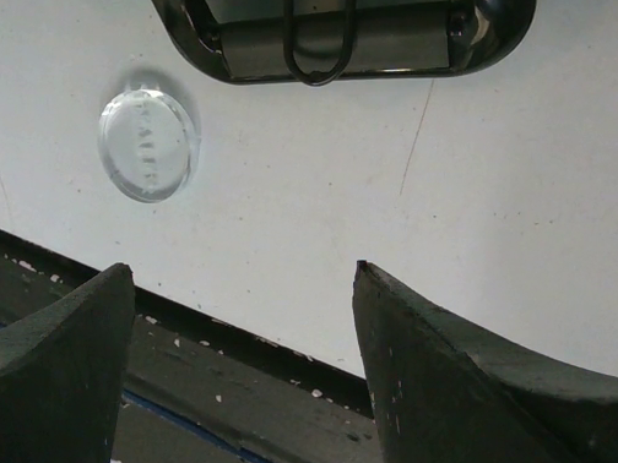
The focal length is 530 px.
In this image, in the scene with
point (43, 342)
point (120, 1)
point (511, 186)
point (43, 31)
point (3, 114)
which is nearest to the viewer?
point (43, 342)

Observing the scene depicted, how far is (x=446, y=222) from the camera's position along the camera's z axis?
0.725ft

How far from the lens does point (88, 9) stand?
25.2 cm

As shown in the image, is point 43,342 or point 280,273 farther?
point 280,273

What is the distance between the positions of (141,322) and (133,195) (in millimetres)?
79

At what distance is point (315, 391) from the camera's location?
0.269m

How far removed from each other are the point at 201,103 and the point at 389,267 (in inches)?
4.52

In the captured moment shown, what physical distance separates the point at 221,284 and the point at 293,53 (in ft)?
0.420

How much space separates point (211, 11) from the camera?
0.229m

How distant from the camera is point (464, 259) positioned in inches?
8.79

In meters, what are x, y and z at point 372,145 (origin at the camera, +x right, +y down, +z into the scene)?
(0.025, -0.036, 0.222)

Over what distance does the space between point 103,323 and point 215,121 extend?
0.499ft

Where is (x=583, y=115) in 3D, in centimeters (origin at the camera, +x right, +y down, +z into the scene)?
(9.4, -4.0, 19.3)

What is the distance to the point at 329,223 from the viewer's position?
0.240 m

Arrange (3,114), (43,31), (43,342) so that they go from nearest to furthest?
(43,342)
(43,31)
(3,114)

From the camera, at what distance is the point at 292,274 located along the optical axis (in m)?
0.256

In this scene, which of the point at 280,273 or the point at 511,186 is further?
the point at 280,273

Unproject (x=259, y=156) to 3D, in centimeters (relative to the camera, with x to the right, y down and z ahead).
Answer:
(-2.4, -3.5, 24.3)

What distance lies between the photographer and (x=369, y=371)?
0.435 ft

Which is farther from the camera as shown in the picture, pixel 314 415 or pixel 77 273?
pixel 77 273

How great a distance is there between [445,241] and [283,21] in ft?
0.358

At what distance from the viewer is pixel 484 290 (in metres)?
0.224

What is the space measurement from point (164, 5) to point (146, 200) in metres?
0.104
